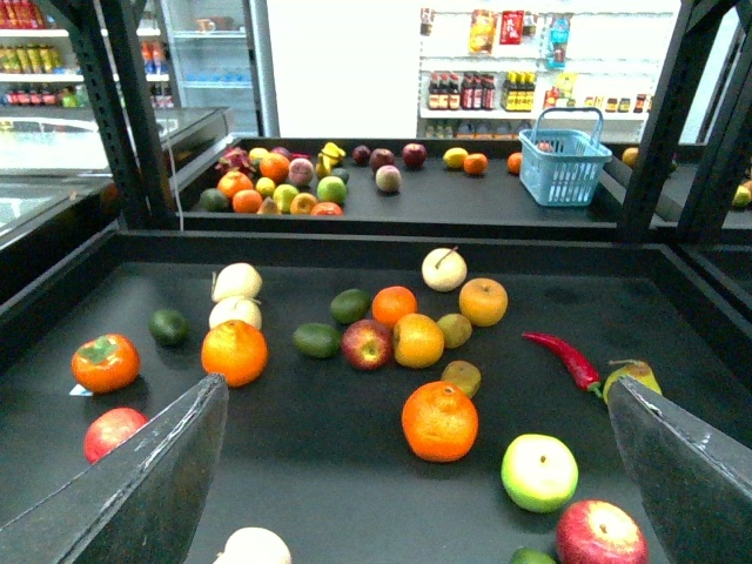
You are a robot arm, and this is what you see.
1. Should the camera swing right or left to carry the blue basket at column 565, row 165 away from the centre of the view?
left
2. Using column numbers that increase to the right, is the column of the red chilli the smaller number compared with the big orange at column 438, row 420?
no
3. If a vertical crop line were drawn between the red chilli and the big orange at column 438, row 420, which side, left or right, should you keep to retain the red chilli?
right
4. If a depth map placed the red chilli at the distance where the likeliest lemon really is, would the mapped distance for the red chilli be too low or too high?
too high
